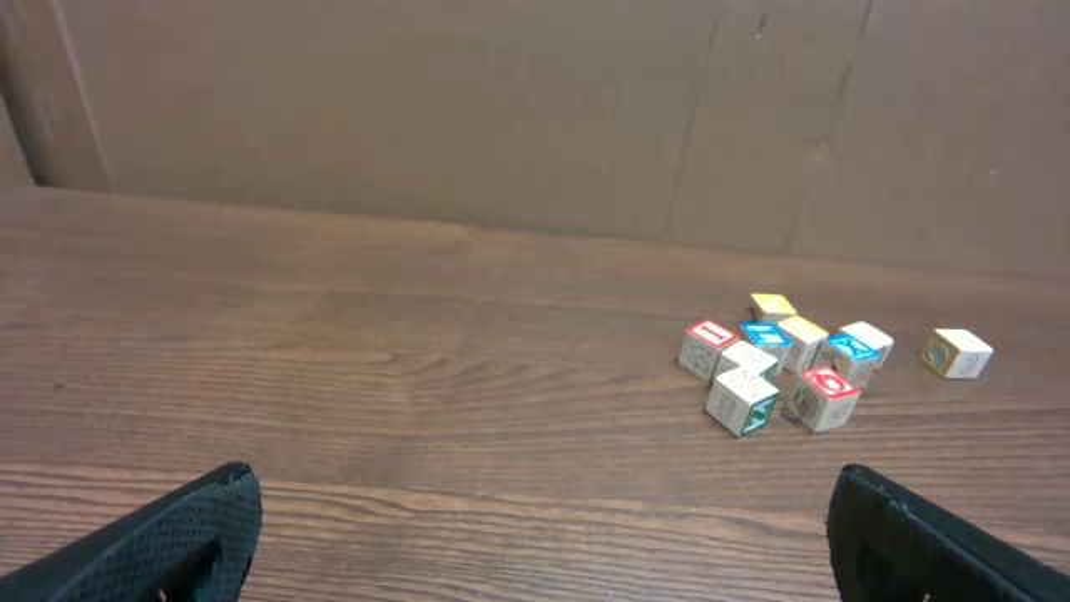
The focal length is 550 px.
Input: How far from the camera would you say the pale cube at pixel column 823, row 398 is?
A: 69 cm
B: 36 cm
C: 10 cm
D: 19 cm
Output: B
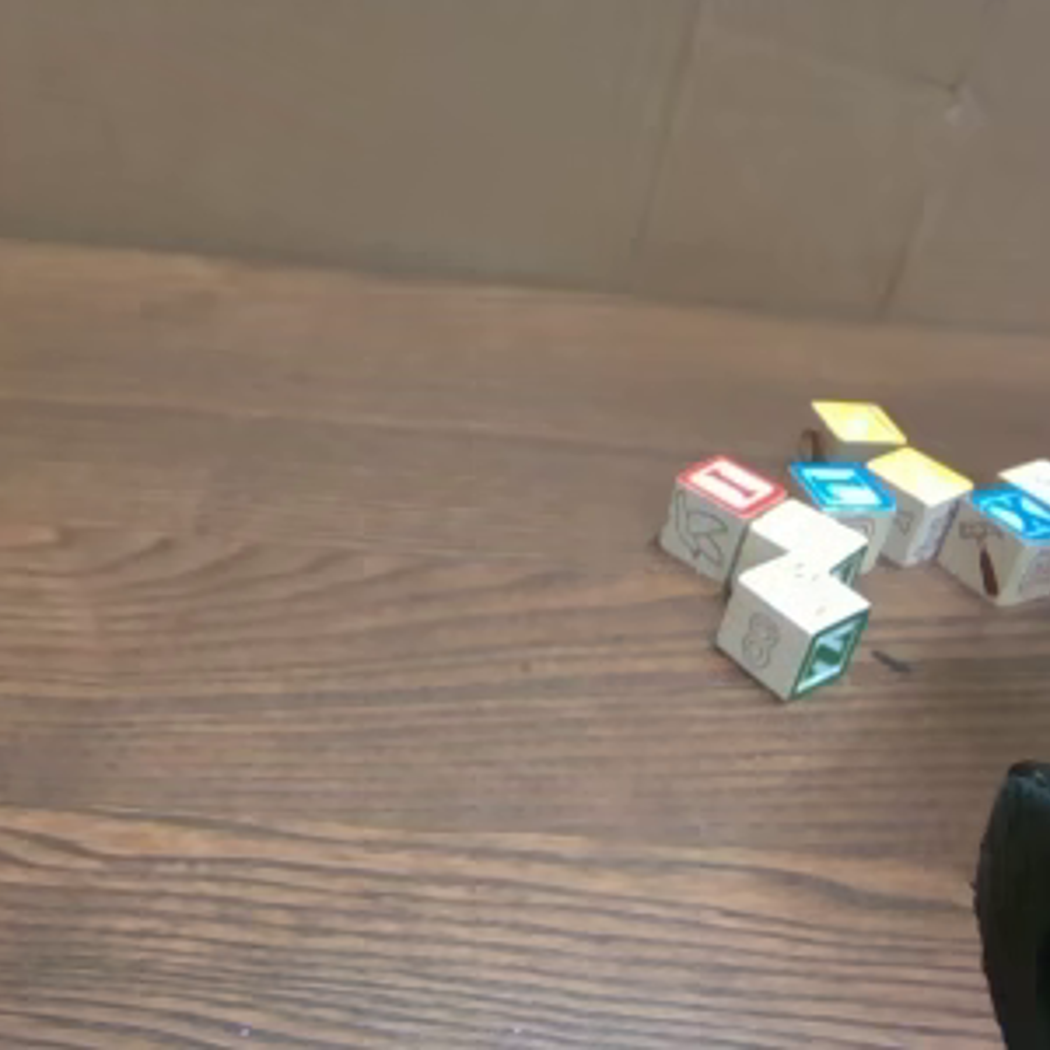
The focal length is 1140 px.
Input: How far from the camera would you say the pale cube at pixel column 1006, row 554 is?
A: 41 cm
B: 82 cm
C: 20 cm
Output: A
